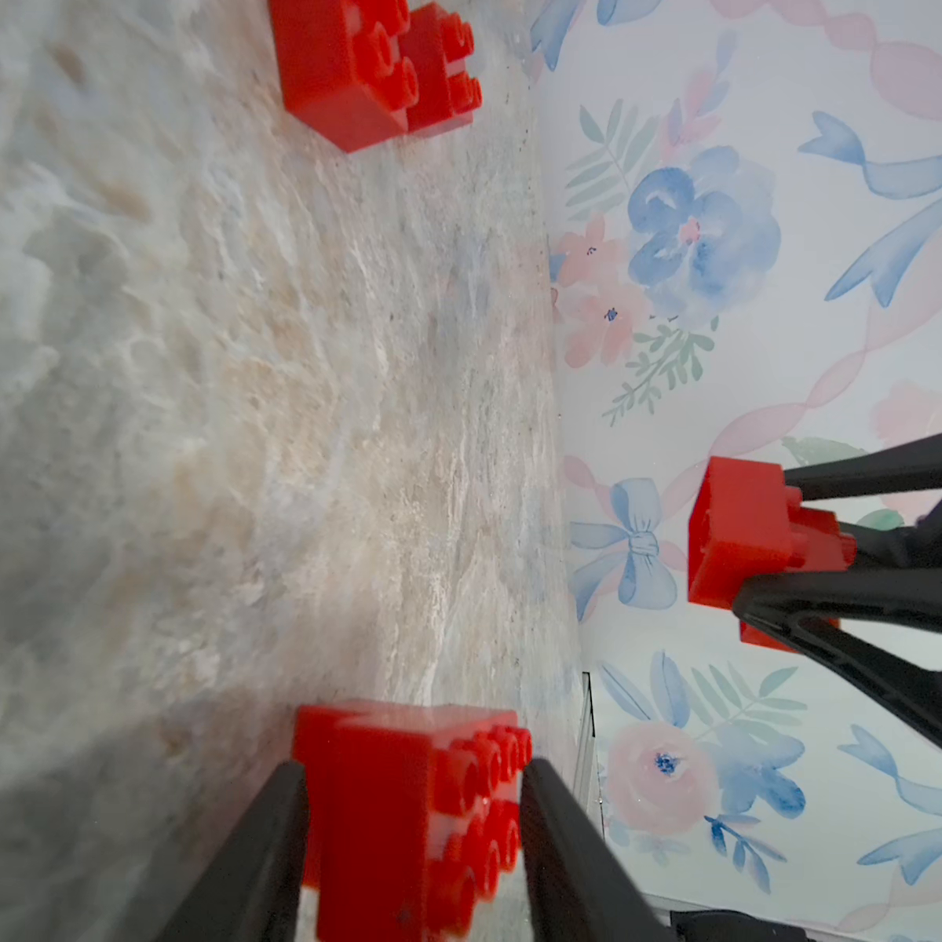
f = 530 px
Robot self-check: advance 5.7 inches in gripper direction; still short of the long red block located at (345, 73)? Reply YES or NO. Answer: NO
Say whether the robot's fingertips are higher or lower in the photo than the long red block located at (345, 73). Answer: lower
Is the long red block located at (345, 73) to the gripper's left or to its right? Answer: left
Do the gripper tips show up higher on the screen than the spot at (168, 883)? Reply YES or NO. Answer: YES
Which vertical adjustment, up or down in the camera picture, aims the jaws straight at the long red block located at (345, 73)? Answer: up
